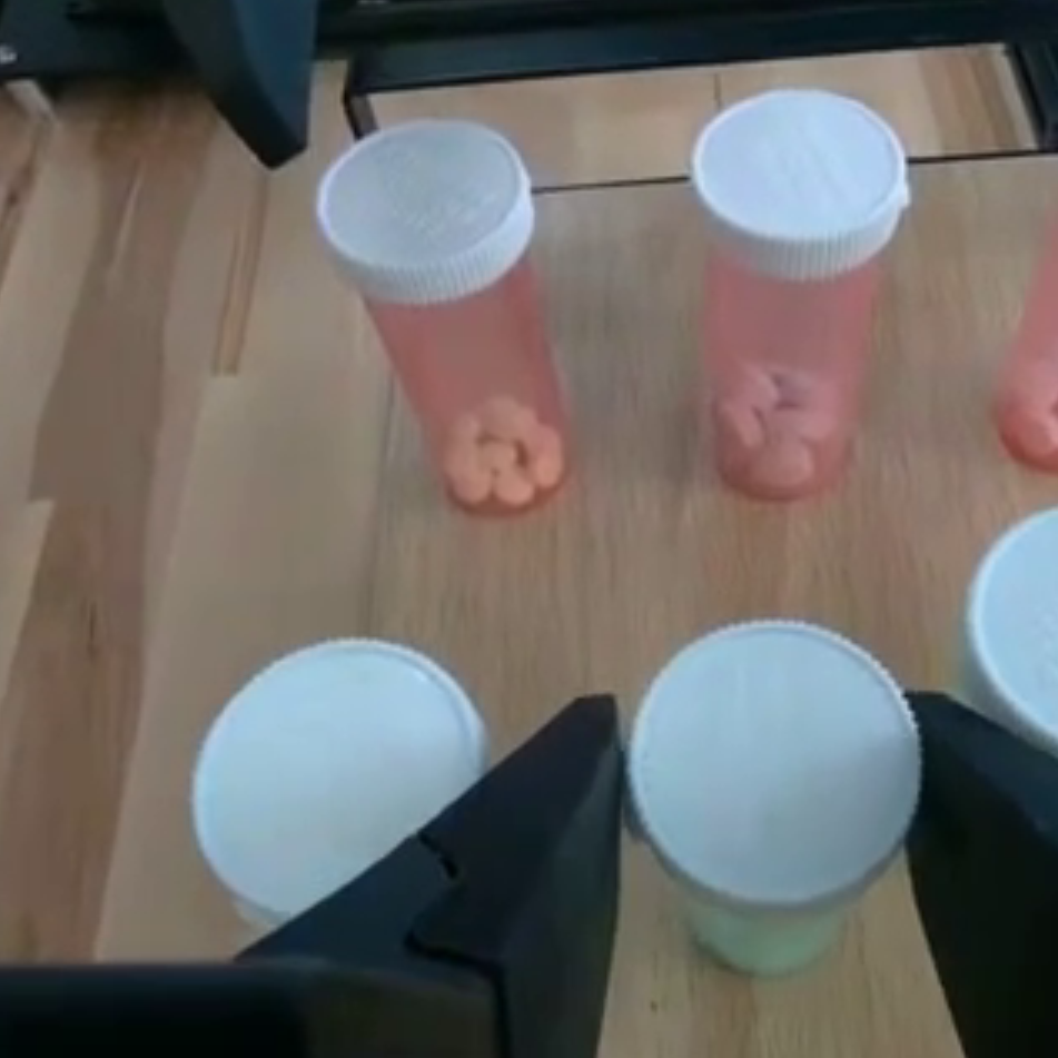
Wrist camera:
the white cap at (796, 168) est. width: 1.0 inches.
